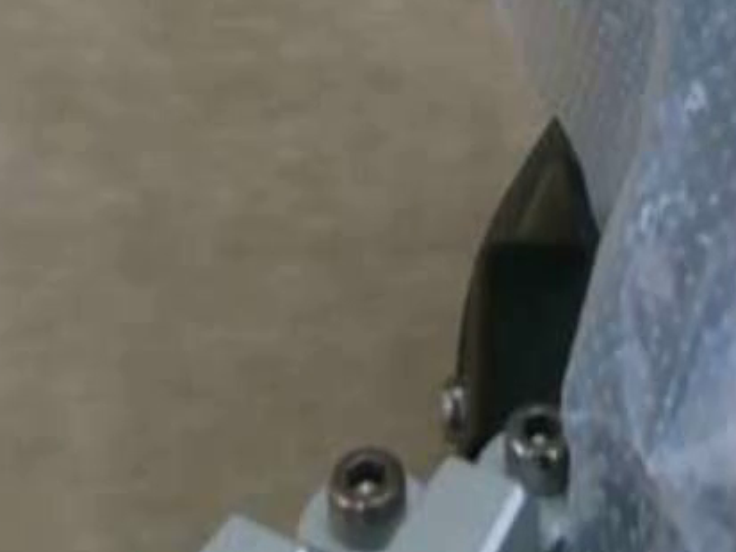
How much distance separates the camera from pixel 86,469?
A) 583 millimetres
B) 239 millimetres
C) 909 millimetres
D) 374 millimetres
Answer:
D)
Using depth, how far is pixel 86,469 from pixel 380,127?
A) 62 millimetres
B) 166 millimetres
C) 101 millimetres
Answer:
B)
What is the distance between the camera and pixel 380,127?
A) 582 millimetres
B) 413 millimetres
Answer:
B)
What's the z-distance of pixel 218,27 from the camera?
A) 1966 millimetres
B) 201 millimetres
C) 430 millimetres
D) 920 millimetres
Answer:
C)
